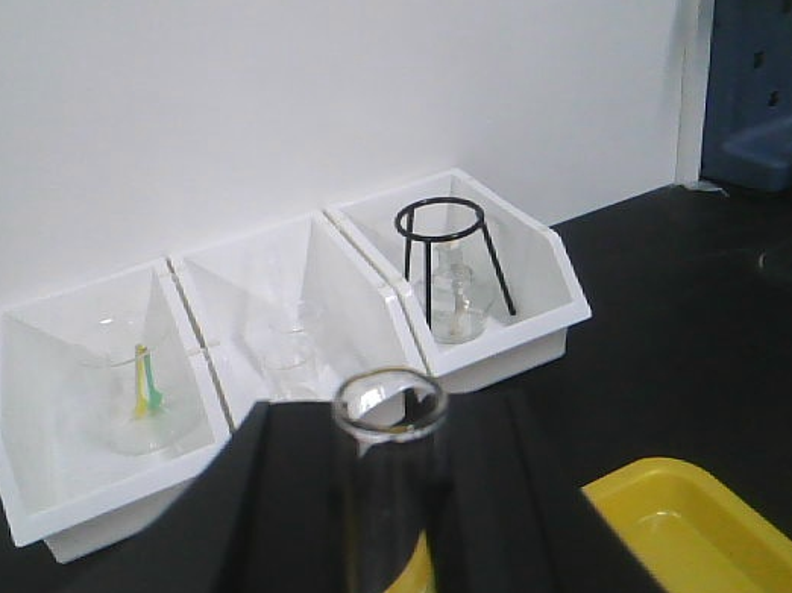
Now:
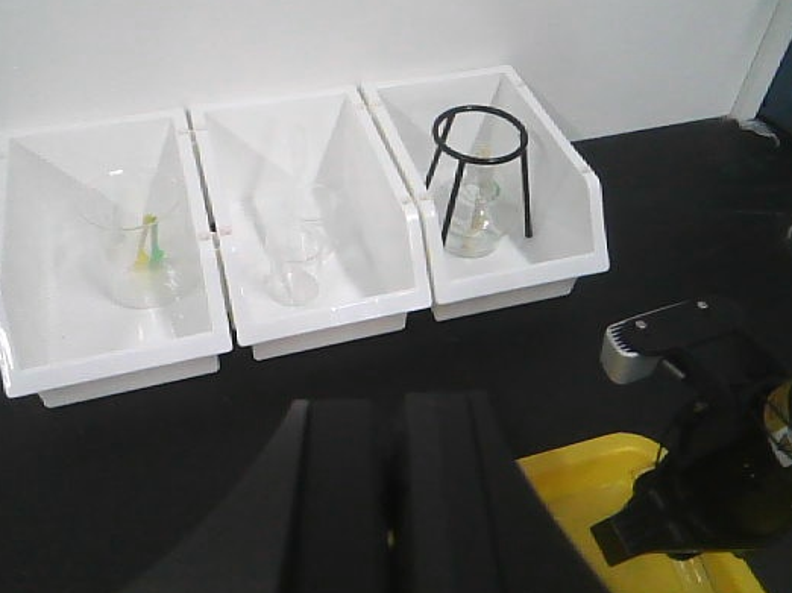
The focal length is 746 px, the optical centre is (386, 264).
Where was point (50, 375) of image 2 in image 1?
[58, 515]
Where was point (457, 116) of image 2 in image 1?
[416, 210]
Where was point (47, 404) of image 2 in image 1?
[58, 558]
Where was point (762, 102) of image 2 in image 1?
[700, 164]
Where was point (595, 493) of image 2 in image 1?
[636, 528]
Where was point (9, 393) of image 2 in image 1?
[18, 542]
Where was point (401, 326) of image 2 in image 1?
[401, 415]
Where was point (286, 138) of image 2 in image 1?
[264, 270]
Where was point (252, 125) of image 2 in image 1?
[230, 262]
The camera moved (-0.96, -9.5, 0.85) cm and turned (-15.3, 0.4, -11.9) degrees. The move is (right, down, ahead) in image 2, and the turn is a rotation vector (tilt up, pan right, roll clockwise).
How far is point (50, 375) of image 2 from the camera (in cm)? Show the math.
Match in image 1: (58, 515)
Lens distortion: small
Without the rotation = (58, 515) rotated by (15.3, -0.4, 11.9) degrees = (42, 239)
Parallax in y = 239 - 375 = -136 px
Pixels from centre = 239 - 264 = -25 px
Depth = (focal length × move down - pixels from centre × move ahead) / parallax = (746 × (-9.5) - (-25) × 0.85) / (-136) = (-7087 - (-21.25)) / (-136) = -7065.75 / (-136) = 52.0 cm
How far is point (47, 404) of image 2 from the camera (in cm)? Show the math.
Match in image 1: (58, 558)
Lens distortion: small
Without the rotation = (58, 558) rotated by (15.3, -0.4, 11.9) degrees = (38, 278)
Parallax in y = 278 - 404 = -126 px
Pixels from centre = 278 - 264 = 14 px
Depth = (focal length × move down - pixels from centre × move ahead) / parallax = (746 × (-9.5) - 14 × 0.85) / (-126) = (-7087 - 11.9) / (-126) = -7098.9 / (-126) = 56.3 cm
